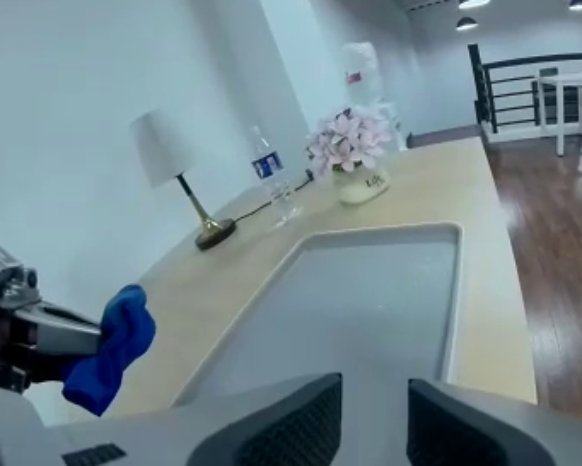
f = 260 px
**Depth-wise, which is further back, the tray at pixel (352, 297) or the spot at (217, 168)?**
The spot at (217, 168) is farther.

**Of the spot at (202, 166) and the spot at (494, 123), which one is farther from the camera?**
The spot at (494, 123).

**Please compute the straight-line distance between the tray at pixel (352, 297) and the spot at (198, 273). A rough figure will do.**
Just about 45 cm.

